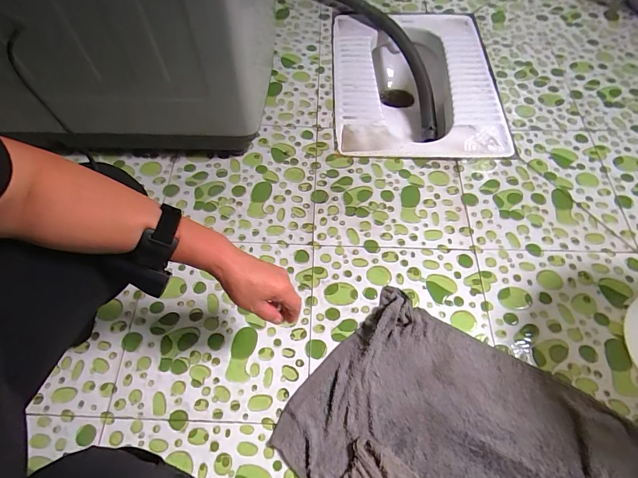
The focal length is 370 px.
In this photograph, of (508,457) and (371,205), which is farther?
(371,205)

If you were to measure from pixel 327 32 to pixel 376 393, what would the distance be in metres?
0.896

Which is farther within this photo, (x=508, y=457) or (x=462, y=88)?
(x=462, y=88)

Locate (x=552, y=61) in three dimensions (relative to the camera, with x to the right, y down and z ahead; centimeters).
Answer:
(60.0, -45.7, 95.0)

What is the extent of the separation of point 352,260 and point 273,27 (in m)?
0.695

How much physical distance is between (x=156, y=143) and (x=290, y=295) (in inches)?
18.54

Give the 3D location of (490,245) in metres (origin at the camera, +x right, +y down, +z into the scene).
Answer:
(0.320, 0.013, 0.694)

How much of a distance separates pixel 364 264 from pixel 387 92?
0.674 meters

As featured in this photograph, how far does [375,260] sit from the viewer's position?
0.677 meters

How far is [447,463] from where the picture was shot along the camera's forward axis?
528 mm

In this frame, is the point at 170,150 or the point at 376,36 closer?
the point at 170,150

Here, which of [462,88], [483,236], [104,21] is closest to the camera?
[104,21]

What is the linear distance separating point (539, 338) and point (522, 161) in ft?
1.271

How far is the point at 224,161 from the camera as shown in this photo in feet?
2.506

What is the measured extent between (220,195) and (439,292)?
449mm

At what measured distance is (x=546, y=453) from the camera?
0.534 meters

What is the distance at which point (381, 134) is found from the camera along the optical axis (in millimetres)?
832

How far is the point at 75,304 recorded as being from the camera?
0.428 metres

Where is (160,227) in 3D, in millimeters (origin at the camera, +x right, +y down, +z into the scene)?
(-167, -13, 385)

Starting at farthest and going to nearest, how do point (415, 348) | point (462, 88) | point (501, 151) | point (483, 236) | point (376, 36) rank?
point (376, 36)
point (462, 88)
point (501, 151)
point (483, 236)
point (415, 348)

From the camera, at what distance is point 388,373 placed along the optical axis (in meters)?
0.582

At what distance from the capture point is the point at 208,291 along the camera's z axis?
63.8 cm

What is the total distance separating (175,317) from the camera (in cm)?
62.0
